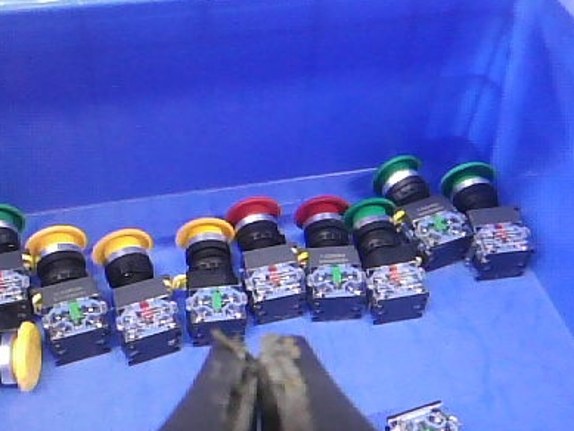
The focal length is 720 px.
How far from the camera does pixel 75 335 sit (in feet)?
1.33

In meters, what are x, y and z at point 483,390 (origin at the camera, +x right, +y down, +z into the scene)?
(0.114, 0.102, 0.427)

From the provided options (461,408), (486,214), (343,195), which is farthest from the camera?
(343,195)

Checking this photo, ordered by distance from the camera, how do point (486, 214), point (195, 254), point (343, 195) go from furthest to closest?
point (343, 195) → point (486, 214) → point (195, 254)

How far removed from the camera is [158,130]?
0.47 meters

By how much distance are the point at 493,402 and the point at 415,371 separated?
4.6cm

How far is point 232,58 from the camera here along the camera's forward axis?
0.44 meters

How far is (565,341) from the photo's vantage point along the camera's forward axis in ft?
1.48

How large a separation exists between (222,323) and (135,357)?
0.178 feet

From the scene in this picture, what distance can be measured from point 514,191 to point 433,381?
147 millimetres

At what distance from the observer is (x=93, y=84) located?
429 mm

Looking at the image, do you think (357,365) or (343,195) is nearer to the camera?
(357,365)

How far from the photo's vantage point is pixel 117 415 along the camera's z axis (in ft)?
1.32

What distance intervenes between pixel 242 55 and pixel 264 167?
0.10m

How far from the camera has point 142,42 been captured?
0.42 meters

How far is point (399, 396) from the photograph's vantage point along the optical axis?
1.387 ft

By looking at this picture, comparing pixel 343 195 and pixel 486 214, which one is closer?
pixel 486 214

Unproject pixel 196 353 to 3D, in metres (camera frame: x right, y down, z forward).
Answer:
(-0.054, 0.083, 0.434)

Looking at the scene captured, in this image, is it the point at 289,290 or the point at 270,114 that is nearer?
the point at 289,290

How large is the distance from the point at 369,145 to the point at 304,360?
42.5 centimetres

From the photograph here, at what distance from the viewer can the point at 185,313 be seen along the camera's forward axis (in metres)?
0.45

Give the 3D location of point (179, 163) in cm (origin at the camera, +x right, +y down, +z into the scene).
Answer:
(-7.4, -3.6, 49.3)

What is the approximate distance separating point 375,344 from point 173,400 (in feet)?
0.42
